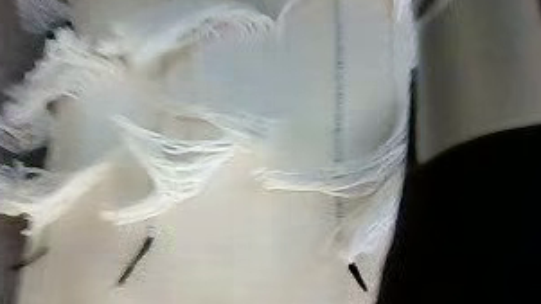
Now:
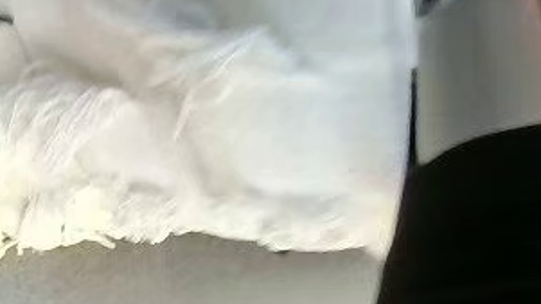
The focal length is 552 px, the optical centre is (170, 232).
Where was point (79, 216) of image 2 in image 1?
out of view
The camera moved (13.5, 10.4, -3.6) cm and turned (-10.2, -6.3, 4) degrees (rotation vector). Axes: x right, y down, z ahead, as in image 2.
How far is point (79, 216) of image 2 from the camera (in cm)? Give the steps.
In image 1: out of view, so can't triangulate
Depth by eye ≈ 32.0 cm
